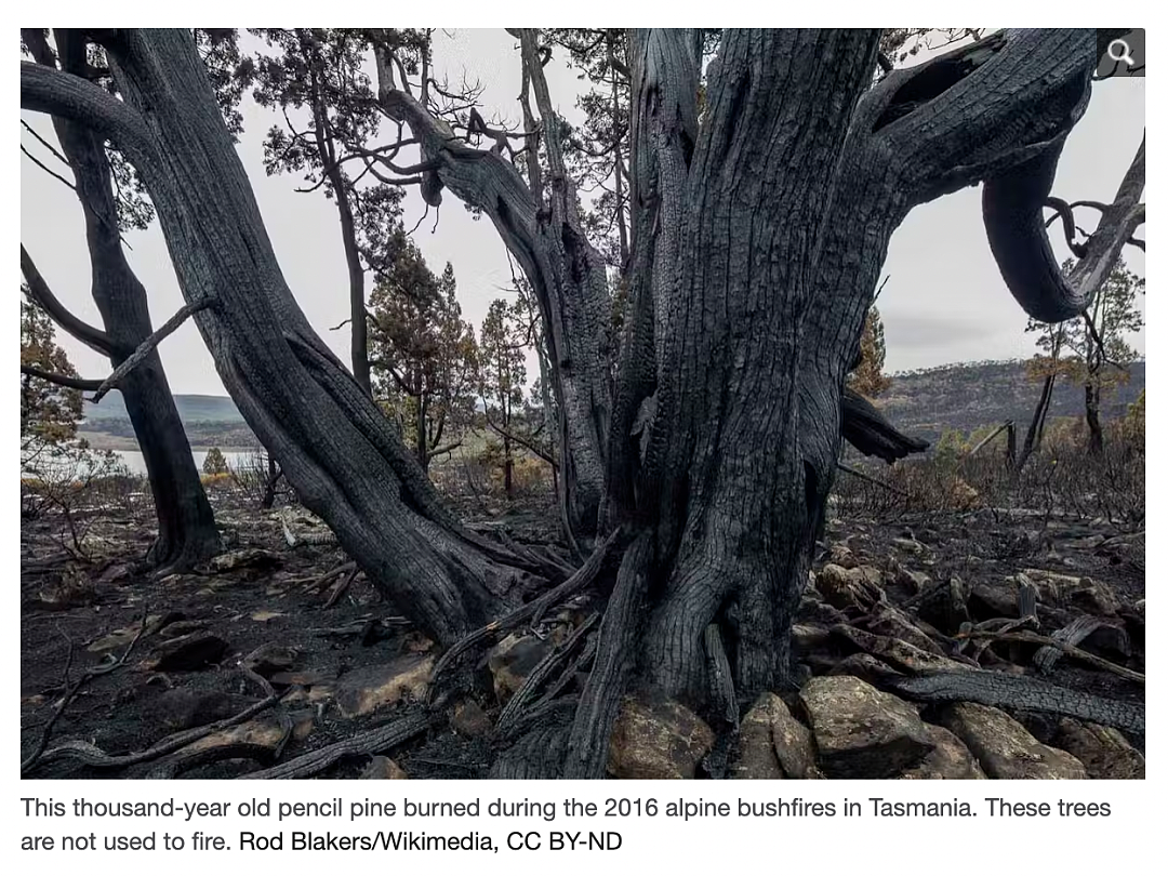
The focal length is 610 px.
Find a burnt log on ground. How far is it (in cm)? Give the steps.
Position in the image: (1020, 698)
Edges: (887, 679), (1143, 714)
Size in pixels = √((1143 - 887)² + (714 - 679)²) = 258 px
Physical size ≈ 70.0 cm
Distance = focal length · physical size / size in pixels = 610 · 70.0 / 258 = 165.5 cm
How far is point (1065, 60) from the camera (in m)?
1.739
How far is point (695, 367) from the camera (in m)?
1.675
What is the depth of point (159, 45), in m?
2.151
